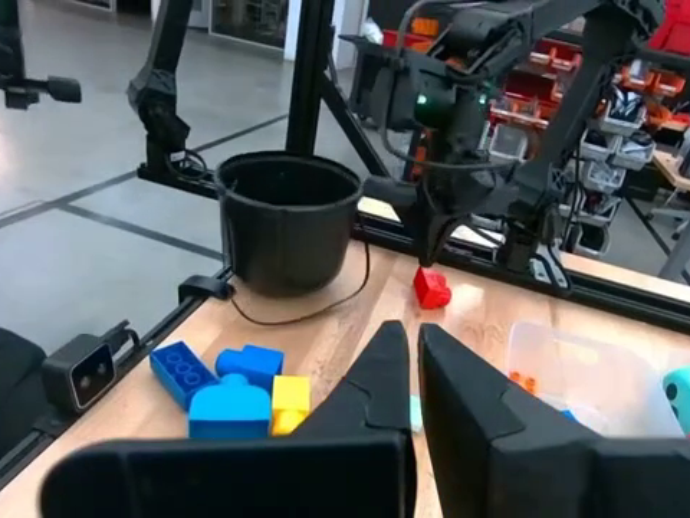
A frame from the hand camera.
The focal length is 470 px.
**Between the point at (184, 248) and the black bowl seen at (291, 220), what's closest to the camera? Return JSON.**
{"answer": "black bowl seen at (291, 220)"}

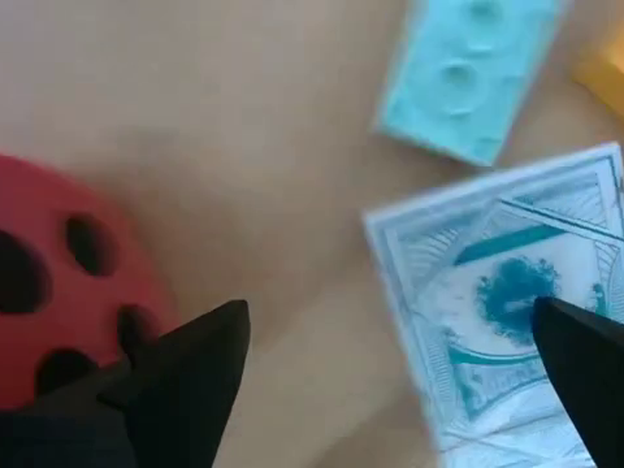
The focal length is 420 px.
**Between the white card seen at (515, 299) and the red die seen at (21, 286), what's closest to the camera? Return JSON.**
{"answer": "red die"}

